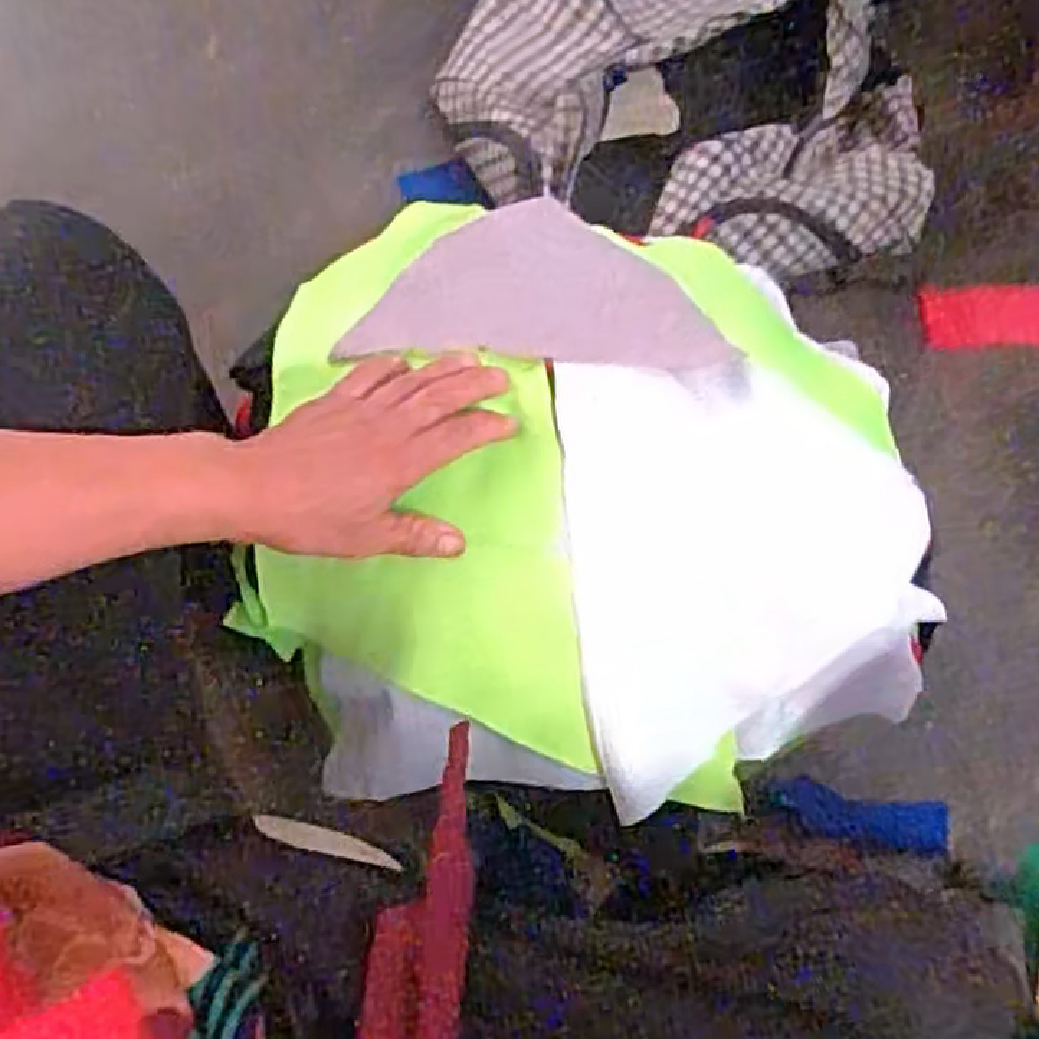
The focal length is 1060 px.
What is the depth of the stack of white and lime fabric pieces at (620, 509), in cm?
60.5
